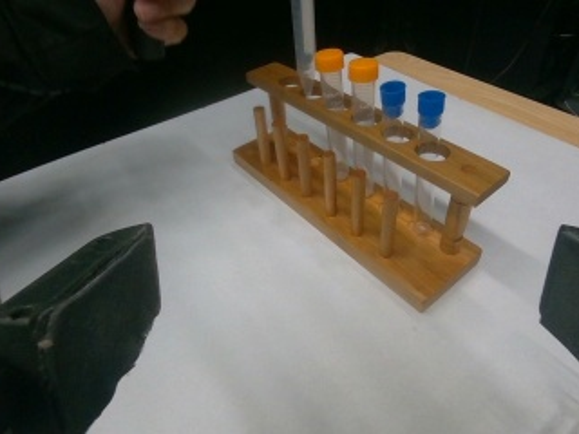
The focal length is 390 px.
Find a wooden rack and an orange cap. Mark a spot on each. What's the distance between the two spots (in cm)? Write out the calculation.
Wooden rack: pixel (420, 263), depth: about 27.8 cm
Orange cap: pixel (330, 58), depth: about 27.8 cm
Gap in the image plane: about 15.8 cm
Depth gap = 27.8 - 27.8 = 0.0 cm
Straight-line distance = sqrt(gap in the image plane^2 + depth gap^2) = sqrt(15.8^2 + 0.0^2) = 15.8 cm
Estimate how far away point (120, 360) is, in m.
0.073
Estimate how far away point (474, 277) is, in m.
0.285
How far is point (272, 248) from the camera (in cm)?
31.6
